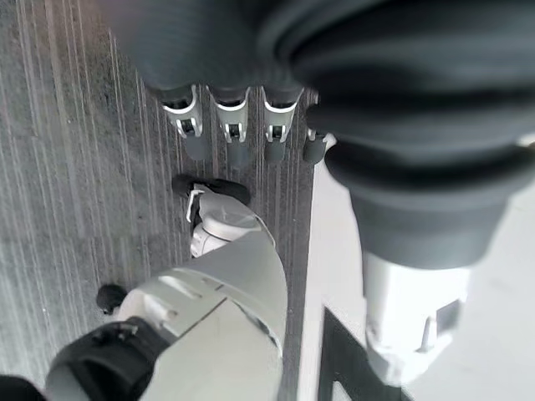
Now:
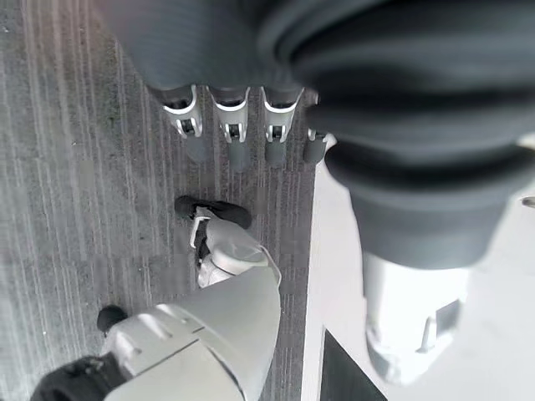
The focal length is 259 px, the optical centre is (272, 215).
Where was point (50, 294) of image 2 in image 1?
[49, 272]
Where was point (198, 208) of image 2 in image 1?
[195, 185]
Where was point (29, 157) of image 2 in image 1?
[25, 136]
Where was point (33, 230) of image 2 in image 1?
[30, 208]
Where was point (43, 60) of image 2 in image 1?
[37, 37]
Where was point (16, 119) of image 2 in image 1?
[11, 97]
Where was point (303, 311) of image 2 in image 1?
[301, 290]
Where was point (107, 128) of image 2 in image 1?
[102, 105]
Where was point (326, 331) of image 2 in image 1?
[323, 307]
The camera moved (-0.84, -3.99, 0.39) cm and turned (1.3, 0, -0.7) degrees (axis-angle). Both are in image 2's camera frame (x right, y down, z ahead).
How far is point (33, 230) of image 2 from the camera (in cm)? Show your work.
Match in image 1: (30, 208)
Lens distortion: small
Without the rotation = (30, 208) rotated by (-1.3, 0, 0.7) degrees = (30, 211)
Disparity in y = 211 − 230 = -19 px
Pixels from centre = 211 − 215 = -4 px
Depth = (focal length × move down − pixels from centre × move ahead) / disparity = (259 × (-3.99) − (-4) × 0.39) / (-19) = (-1033.41 − (-1.56)) / (-19) = -1031.85 / (-19) = 54.3 cm
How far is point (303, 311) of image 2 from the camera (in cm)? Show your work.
Match in image 1: (301, 290)
Lens distortion: small
Without the rotation = (301, 290) rotated by (-1.3, 0, 0.7) degrees = (300, 297)
Disparity in y = 297 − 311 = -14 px
Pixels from centre = 297 − 215 = 82 px
Depth = (focal length × move down − pixels from centre × move ahead) / disparity = (259 × (-3.99) − 82 × 0.39) / (-14) = (-1033.41 − 31.98) / (-14) = -1065.39 / (-14) = 76.1 cm
